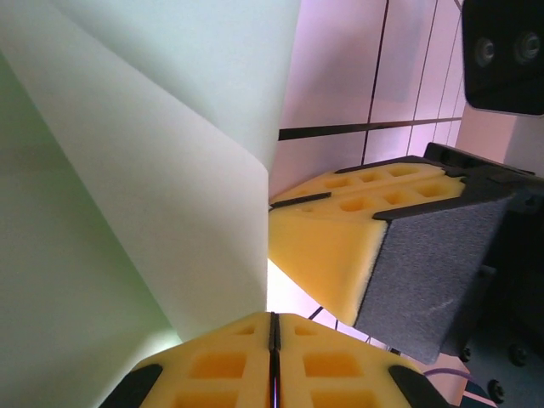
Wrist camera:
(1) Farther one, the point at (x=403, y=226) or the point at (x=323, y=201)?
A. the point at (x=323, y=201)
B. the point at (x=403, y=226)
Solution: A. the point at (x=323, y=201)
(2) Need depth of the point at (x=260, y=318) from the camera.
A. 8 centimetres
B. 4 centimetres
C. 16 centimetres
D. 2 centimetres
Solution: A. 8 centimetres
(3) Looking at this photo, would you say the point at (x=504, y=225) is nearer to the camera than the point at (x=352, y=164)?
A. Yes
B. No
Solution: A. Yes
(4) Is the point at (x=110, y=304) set back farther from the camera than the point at (x=333, y=244)?
A. No
B. Yes
Solution: A. No
